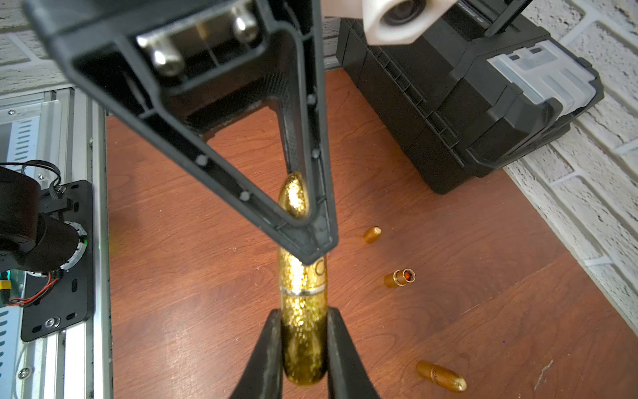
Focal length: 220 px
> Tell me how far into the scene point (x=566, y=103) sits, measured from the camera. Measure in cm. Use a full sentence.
Point (x=566, y=103) lies at roughly 26.6 cm from the camera.
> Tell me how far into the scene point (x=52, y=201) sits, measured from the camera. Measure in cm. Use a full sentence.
Point (x=52, y=201) lies at roughly 33.3 cm from the camera.
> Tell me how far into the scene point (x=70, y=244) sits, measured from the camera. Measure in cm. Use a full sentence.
Point (x=70, y=244) lies at roughly 29.6 cm from the camera.
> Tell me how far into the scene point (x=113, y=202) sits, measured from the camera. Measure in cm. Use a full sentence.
Point (x=113, y=202) lies at roughly 35.4 cm from the camera.
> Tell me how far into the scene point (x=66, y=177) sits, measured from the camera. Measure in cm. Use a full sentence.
Point (x=66, y=177) lies at roughly 36.2 cm from the camera.
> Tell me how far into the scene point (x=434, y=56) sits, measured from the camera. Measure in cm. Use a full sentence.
Point (x=434, y=56) lies at roughly 31.5 cm from the camera.
